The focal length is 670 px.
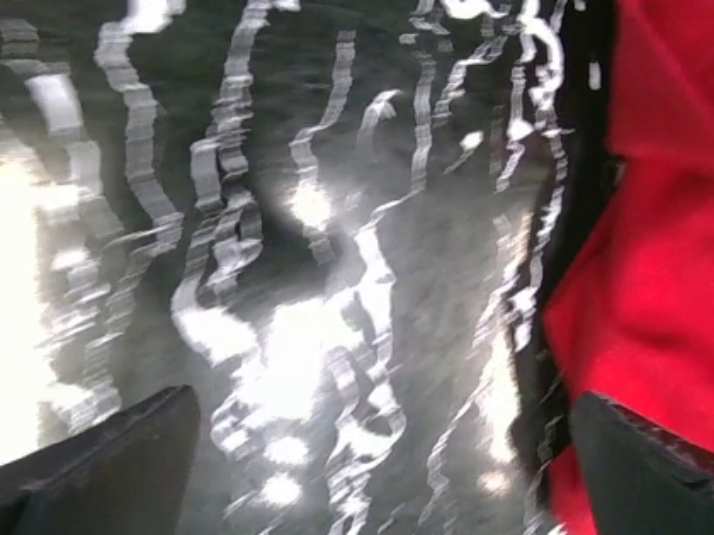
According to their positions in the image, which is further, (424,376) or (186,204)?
(424,376)

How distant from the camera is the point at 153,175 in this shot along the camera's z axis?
0.231m

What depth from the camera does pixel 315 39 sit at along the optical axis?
0.780 ft

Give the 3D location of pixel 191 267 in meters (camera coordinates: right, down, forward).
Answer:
(-0.059, 0.000, 0.239)

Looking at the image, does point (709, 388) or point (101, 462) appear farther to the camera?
point (709, 388)

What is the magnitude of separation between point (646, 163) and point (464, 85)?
0.074m

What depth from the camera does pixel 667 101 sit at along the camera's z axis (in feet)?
0.759

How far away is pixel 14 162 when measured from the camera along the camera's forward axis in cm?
21.9

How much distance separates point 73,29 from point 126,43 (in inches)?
0.61

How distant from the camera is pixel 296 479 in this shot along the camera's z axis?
0.265 meters

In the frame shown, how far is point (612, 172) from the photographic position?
27.9 centimetres

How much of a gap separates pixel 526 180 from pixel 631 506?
178 millimetres

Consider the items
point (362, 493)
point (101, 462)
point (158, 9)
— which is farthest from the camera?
point (362, 493)

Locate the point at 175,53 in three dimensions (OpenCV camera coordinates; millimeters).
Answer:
(-59, -70, 226)

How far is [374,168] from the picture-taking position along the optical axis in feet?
0.824

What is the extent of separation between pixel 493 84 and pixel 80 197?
154 mm

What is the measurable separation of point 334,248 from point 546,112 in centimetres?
10.1

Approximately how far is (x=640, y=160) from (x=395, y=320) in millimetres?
111

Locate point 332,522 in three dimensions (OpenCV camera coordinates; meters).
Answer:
(-0.011, 0.108, 0.273)

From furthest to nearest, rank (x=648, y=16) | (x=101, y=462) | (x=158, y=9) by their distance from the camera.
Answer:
1. (x=648, y=16)
2. (x=158, y=9)
3. (x=101, y=462)

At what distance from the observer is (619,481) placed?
0.116m

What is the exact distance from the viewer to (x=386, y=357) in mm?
266
